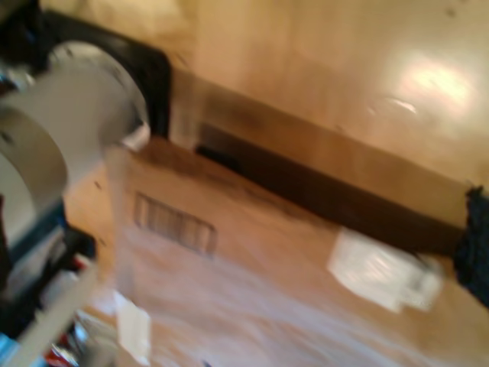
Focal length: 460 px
**Question:** how big is the white label at x=378, y=271 lengthwise
[cm]
**Answer:** 8.5cm

**Question:** Depth of the white rounded housing at x=61, y=130 from the viewer? [cm]
**Answer:** 38.5cm

